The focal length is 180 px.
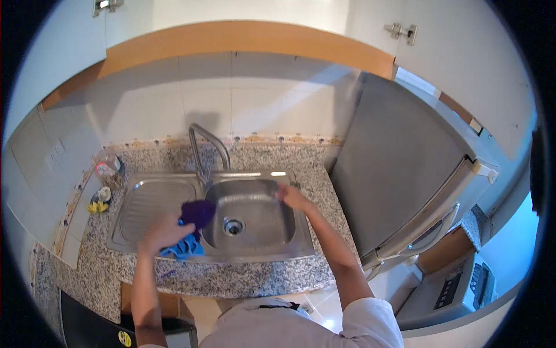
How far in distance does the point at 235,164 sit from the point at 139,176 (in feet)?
1.695

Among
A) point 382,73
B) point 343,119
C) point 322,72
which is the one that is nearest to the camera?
point 382,73

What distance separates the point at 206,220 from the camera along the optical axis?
1.233 ft

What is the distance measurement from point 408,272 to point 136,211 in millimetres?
2177

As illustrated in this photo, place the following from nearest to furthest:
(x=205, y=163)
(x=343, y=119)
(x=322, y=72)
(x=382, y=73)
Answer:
1. (x=382, y=73)
2. (x=322, y=72)
3. (x=343, y=119)
4. (x=205, y=163)

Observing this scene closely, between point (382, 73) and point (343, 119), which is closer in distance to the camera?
point (382, 73)

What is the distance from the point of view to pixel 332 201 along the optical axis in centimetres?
75.1

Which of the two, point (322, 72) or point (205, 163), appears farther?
point (205, 163)

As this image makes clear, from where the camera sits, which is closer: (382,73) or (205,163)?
(382,73)

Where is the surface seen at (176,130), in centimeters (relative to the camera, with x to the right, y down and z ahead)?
(-43.6, -18.2, 70.0)

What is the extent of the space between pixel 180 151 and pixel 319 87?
68.0 cm

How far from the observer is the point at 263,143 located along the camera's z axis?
0.818 meters

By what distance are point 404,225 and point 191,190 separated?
82.4 cm

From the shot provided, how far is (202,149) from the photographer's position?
2.577 feet

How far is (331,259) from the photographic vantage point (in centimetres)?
37.1

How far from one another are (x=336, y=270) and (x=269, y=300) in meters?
0.251

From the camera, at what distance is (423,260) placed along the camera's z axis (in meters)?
1.109

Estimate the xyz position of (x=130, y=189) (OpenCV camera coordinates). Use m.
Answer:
(-0.686, 0.086, 0.646)

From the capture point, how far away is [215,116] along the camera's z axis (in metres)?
0.686

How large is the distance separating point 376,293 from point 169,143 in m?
1.920

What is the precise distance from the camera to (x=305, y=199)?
0.493 m

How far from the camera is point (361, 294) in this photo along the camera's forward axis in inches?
10.20

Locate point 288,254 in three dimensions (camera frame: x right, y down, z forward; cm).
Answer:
(5.5, 29.7, 58.2)
